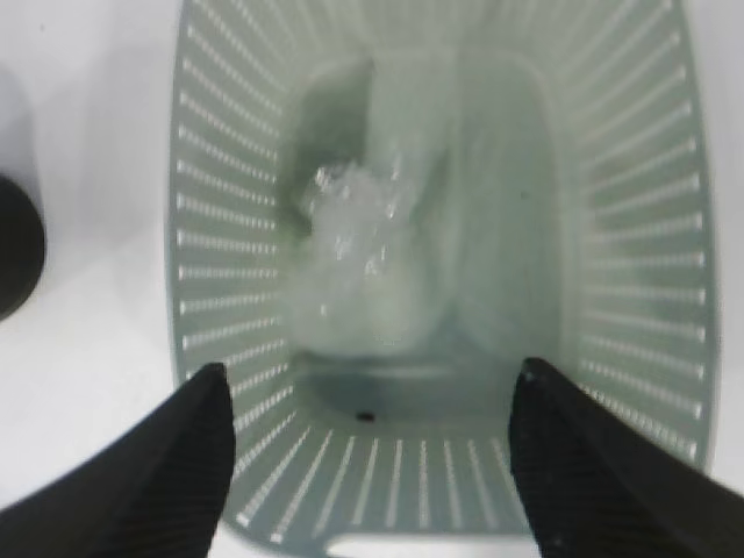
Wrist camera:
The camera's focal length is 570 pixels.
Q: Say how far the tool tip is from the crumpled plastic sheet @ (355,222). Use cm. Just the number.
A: 13.8
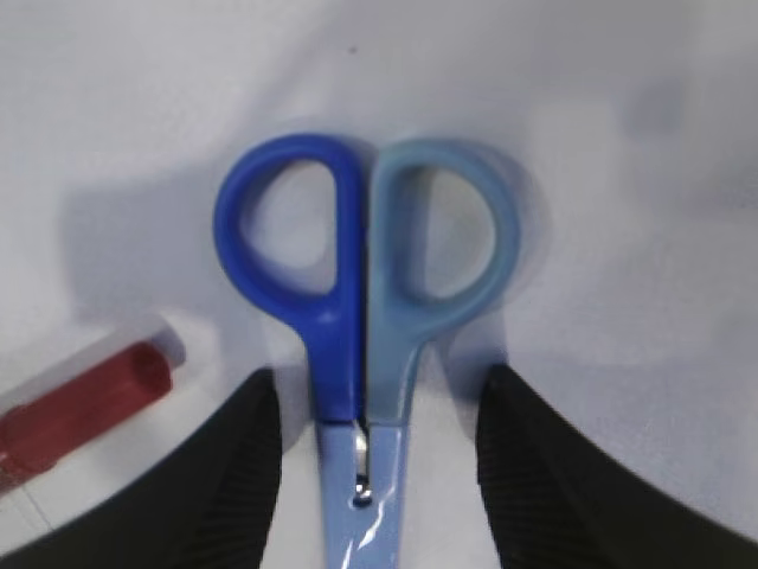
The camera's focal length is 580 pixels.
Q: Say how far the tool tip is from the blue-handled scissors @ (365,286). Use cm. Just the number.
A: 2.6
